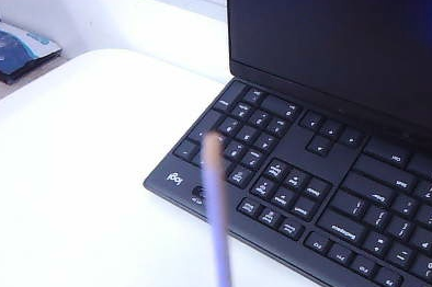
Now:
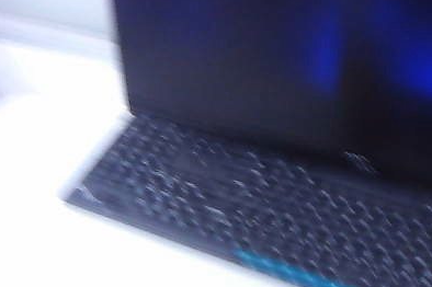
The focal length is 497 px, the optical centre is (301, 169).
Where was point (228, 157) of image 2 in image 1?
[363, 157]
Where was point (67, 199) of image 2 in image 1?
[153, 190]
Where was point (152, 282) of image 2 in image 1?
out of view
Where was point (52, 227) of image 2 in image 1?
[132, 225]
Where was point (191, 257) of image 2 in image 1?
out of view
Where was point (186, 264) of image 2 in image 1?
out of view
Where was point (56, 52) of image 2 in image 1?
out of view
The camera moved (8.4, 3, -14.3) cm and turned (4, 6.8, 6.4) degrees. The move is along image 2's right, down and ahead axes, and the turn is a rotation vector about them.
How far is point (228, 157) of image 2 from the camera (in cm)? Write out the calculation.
In image 1: (363, 157)
Lens distortion: small
Without the rotation = (363, 157) rotated by (-4, -6.8, -6.4) degrees = (304, 188)
Disparity in x = 304 - 228 = 76 px
Pixels from centre = 304 - 301 = 3 px
Depth = (focal length × move right - pixels from centre × move ahead) / disparity = (497 × 8.4 - 3 × (-14.3)) / 76 = (4174.8 - (-42.9)) / 76 = 4217.7 / 76 = 55.5 cm
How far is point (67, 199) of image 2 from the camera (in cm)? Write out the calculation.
In image 1: (153, 190)
Lens distortion: small
Without the rotation = (153, 190) rotated by (-4, -6.8, -6.4) degrees = (90, 247)
Disparity in y = 247 - 199 = 48 px
Pixels from centre = 247 - 169 = 78 px
Depth = (focal length × move down - pixels from centre × move ahead) / disparity = (497 × 3 - 78 × (-14.3)) / 48 = (1491 - (-1115.4)) / 48 = 2606.4 / 48 = 54.3 cm
